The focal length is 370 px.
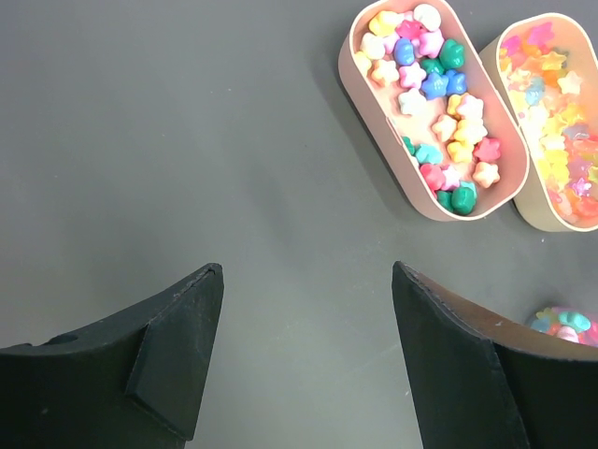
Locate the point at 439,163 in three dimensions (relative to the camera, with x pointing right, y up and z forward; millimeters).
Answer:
(121, 55, 324)

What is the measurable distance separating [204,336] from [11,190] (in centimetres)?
23.9

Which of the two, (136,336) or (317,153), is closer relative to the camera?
(136,336)

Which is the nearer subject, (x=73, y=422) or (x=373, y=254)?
(x=73, y=422)

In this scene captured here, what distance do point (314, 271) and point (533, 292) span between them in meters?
0.216

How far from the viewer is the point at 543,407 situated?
0.181 feet

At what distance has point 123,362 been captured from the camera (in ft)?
0.234

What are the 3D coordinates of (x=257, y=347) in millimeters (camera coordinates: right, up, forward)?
(-37, -98, 293)

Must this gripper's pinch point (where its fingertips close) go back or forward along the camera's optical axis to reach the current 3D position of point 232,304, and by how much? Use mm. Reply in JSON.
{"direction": "forward", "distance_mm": 142}

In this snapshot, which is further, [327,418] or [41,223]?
[327,418]

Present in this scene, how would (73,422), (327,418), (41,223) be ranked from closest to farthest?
(73,422) < (41,223) < (327,418)

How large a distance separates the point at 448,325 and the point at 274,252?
0.721 ft

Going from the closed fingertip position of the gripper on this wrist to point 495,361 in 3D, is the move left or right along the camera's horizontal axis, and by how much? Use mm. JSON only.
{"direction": "right", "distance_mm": 34}

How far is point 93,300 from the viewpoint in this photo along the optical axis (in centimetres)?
27.2

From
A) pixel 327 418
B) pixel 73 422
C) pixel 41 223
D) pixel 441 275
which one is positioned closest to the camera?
pixel 73 422

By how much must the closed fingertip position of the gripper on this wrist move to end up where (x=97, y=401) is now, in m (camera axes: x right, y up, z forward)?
(-0.037, -0.012, -0.087)

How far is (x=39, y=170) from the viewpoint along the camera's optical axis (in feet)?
0.885

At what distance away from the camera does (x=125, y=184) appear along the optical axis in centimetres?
28.1

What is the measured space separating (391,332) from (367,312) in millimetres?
28

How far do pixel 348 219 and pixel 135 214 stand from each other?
0.171 meters

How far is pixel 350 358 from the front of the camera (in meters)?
0.307

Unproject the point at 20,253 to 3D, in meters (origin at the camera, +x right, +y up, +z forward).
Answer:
(-0.208, -0.021, 0.264)

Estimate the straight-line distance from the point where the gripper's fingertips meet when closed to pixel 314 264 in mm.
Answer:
157

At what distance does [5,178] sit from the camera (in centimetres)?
26.5

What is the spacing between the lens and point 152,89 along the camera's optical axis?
28.9 centimetres

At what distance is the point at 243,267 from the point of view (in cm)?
29.4

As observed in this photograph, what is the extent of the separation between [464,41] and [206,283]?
295 millimetres
